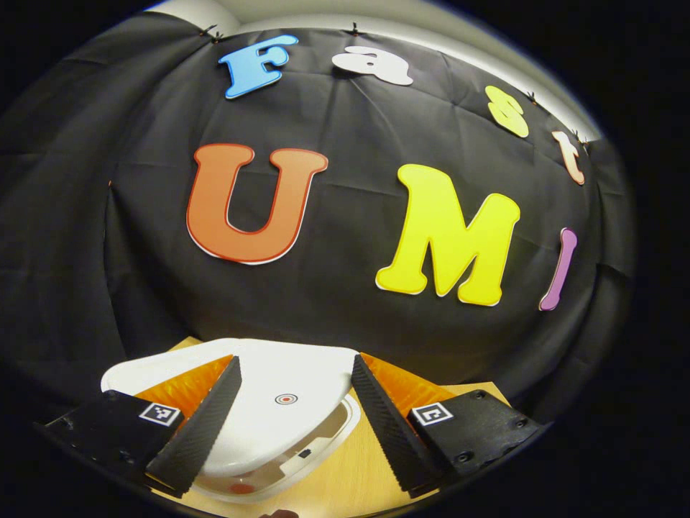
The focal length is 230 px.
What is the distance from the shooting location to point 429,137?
1.433 feet

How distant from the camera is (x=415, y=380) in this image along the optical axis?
10.6cm

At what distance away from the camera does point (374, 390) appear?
0.099 m

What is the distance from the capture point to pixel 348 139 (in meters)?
0.427

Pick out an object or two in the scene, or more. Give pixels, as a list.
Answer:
- lid (274,398)

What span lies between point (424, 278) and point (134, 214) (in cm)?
70.4

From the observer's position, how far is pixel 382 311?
1.564 feet

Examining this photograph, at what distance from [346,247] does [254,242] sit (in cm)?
18.3

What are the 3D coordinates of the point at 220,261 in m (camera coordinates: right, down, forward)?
(-0.260, 0.005, 0.432)

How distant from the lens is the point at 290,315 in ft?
1.528

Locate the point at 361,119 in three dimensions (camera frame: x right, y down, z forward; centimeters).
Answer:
(5.4, -35.1, 42.5)

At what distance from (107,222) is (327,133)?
611 millimetres

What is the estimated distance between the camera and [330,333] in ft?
1.577

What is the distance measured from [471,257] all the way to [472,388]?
52.7 centimetres

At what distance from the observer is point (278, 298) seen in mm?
457
